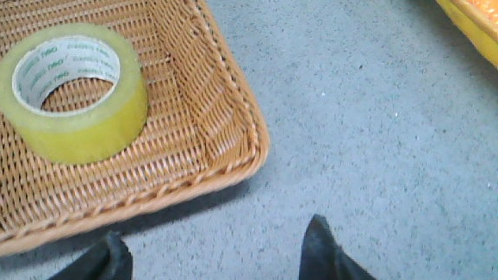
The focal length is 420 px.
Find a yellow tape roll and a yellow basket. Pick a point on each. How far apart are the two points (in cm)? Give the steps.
Yellow tape roll: pixel (60, 54), depth ≈ 35.5 cm
Yellow basket: pixel (14, 201), depth ≈ 33.2 cm
Difference across the image ≈ 12.4 cm
Depth difference = 35.5 - 33.2 = 2.3 cm
Distance = √(difference across the image² + depth difference²) = √(12.4² + 2.3²) = 12.6 cm
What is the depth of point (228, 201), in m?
0.344
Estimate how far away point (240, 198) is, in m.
0.346
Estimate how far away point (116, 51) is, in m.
0.337
